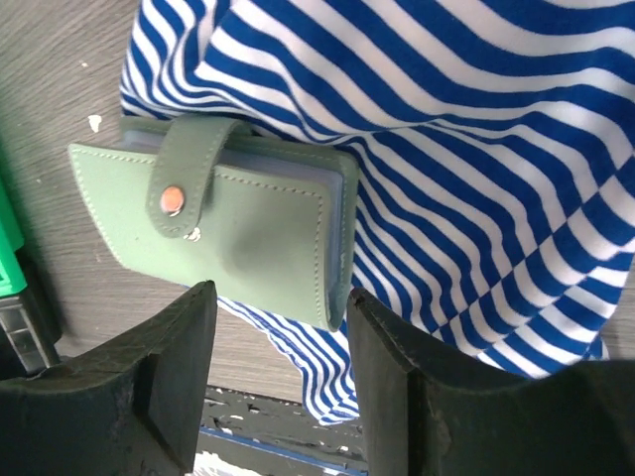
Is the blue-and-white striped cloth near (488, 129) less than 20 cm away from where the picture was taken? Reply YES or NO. YES
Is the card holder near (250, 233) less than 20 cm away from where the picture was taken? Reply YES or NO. YES
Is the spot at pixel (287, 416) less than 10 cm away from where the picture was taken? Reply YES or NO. NO
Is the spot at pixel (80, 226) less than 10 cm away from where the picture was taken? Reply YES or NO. NO
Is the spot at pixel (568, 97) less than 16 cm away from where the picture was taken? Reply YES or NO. YES
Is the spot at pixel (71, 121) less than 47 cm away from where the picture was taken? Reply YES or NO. YES
